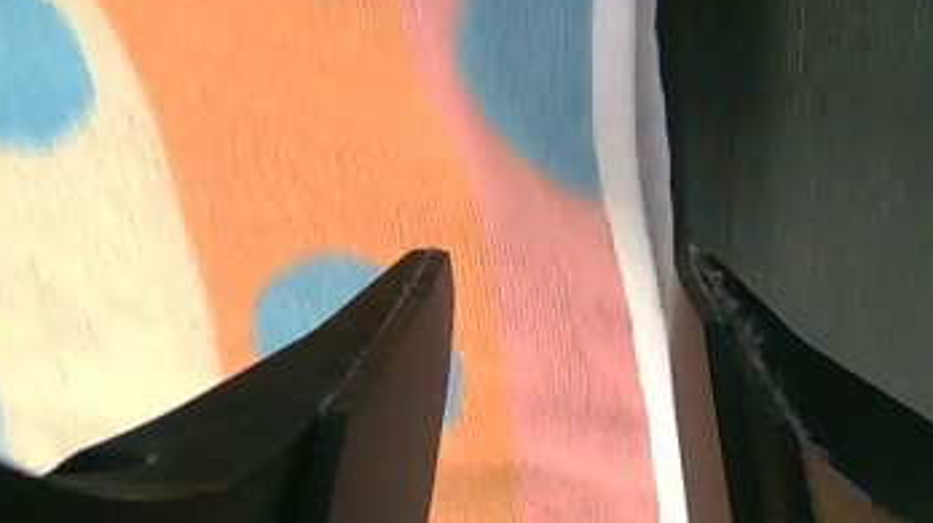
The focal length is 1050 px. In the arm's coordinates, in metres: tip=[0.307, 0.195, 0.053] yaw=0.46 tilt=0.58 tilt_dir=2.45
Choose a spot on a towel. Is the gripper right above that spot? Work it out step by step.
Towel: pixel (68, 143)
Spot straight below the gripper: (601, 212)
Error right in the picture: about -0.108 m
Error up in the picture: about 0.001 m
Picture right, in the arm's axes = (cos(yaw), sin(yaw)) = (cos(0.46), sin(0.46)) = (0.896, 0.444)
Picture up, in the arm's axes = (-sin(yaw), cos(yaw)) = (-0.444, 0.896)
Move = error right * picture right + error up * picture up = -0.108 * (0.896, 0.444) + 0.001 * (-0.444, 0.896) = (-0.097, -0.047) m
New position = tip + move = (0.307, 0.195) + (-0.097, -0.047) = (0.210, 0.148) m
Length of the move = sqrt((-0.097)^2 + (-0.047)^2) = 0.108 m
Lined up (within 0.02 m)? 0.108 >= 0.02, so no
